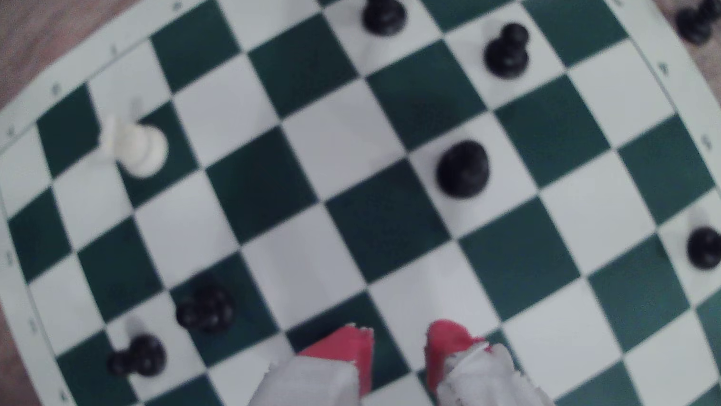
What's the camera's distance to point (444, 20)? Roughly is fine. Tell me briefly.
It's 9 in away.
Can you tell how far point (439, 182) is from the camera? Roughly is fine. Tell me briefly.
Its depth is about 8 in.
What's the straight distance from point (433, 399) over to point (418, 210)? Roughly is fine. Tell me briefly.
Just about 3 in.
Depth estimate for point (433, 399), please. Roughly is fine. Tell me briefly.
8 in from the camera.
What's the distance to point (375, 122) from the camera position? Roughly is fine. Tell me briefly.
Around 9 in.
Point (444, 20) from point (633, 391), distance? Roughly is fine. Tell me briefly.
Around 7 in.
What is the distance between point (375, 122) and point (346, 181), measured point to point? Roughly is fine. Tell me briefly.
Approximately 1 in.
